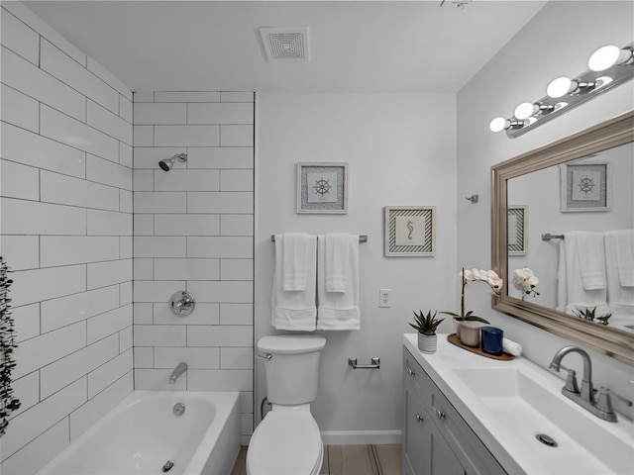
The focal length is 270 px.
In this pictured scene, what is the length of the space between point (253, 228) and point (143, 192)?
738 millimetres

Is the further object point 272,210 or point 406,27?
point 272,210

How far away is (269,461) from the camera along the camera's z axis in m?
1.19

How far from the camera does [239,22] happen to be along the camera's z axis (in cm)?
119

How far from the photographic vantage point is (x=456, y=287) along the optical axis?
70.6 inches

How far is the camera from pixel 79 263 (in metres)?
1.36

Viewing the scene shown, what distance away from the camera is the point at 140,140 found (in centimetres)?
175

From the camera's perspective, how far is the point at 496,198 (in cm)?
140

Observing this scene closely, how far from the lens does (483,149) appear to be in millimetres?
1517

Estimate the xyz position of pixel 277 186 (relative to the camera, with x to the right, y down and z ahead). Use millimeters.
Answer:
(-254, -331, 1774)

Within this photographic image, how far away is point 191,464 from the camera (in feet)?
3.92

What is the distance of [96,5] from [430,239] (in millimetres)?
2005

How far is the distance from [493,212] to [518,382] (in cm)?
79

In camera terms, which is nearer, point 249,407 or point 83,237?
point 83,237

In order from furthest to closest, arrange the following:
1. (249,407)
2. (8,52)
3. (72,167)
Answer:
(249,407) > (72,167) > (8,52)

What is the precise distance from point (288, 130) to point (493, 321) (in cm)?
163

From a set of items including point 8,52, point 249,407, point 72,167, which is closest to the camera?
point 8,52

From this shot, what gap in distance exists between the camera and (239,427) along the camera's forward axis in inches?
68.3

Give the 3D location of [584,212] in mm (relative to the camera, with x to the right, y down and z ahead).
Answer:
(927, -87, 946)

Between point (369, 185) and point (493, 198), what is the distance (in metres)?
0.69

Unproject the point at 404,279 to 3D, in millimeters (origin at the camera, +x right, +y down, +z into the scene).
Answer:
(573, 275, 1789)

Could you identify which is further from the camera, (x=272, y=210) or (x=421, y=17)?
(x=272, y=210)

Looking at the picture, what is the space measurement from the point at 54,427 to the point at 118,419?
1.26ft
